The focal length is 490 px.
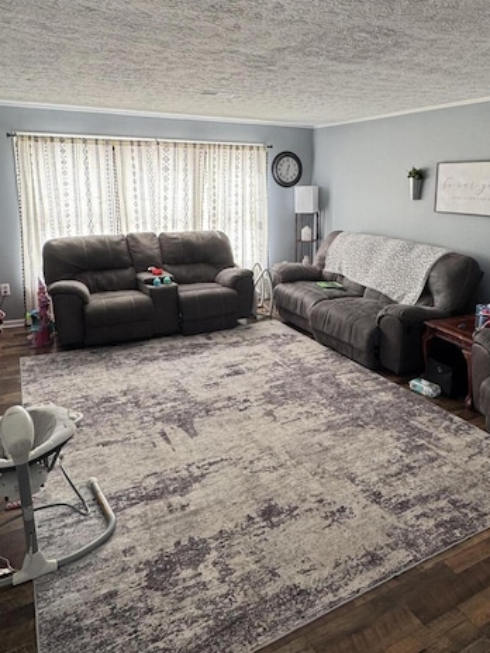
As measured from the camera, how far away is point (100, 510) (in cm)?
256

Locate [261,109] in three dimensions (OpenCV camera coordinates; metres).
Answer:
(0.18, -2.23, 4.73)

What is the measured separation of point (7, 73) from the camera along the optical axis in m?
3.42

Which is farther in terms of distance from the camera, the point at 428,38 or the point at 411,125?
the point at 411,125

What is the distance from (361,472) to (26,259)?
4.18m

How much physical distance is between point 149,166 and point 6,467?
4268 mm

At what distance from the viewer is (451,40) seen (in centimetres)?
227

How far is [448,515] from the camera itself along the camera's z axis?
7.88 feet

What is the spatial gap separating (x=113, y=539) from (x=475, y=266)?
11.0 ft

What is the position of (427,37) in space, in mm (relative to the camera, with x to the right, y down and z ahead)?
(923, -1466, 2242)

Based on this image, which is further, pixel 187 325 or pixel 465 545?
pixel 187 325

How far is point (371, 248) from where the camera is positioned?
502cm

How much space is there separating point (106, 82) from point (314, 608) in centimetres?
357

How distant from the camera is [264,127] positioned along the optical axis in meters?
5.90

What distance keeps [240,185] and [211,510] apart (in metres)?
4.39

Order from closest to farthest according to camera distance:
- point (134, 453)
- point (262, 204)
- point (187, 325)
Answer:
point (134, 453) → point (187, 325) → point (262, 204)

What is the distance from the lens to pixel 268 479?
273cm

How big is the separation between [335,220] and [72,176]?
10.2 feet

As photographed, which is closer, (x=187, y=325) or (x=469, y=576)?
(x=469, y=576)

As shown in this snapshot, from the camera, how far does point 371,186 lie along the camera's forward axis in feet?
17.5

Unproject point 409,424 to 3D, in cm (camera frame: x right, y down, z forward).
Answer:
(111, 63, 325)

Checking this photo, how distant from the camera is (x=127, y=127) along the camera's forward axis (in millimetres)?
5305

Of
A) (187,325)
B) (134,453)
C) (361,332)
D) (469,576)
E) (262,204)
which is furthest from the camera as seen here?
(262,204)
